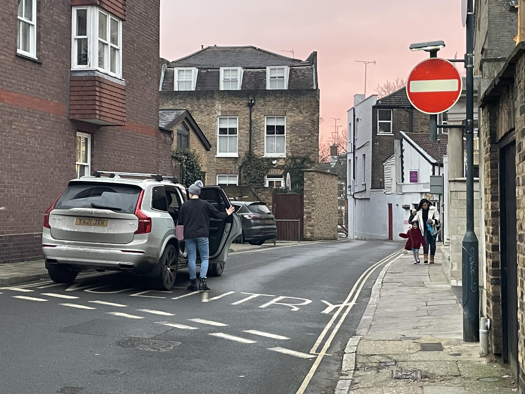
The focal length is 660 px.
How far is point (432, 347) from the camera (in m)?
7.219
